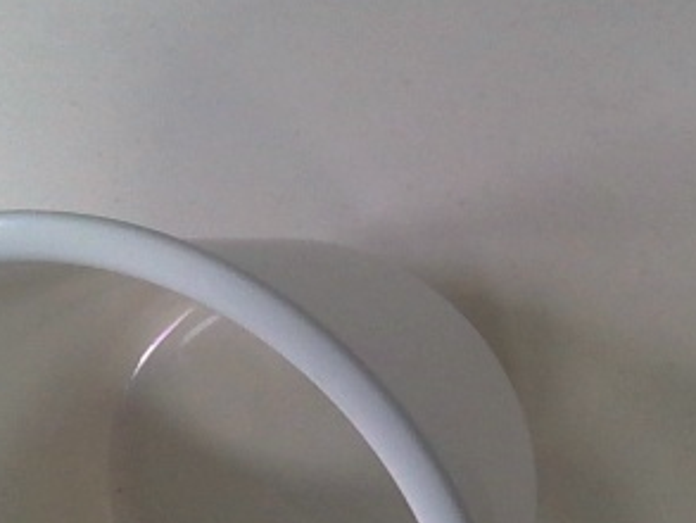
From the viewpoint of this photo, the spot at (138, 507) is 180 millimetres away.
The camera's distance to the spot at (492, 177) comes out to 204 millimetres.
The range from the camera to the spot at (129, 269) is 84 millimetres.
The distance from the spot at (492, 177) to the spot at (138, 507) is 99 millimetres.
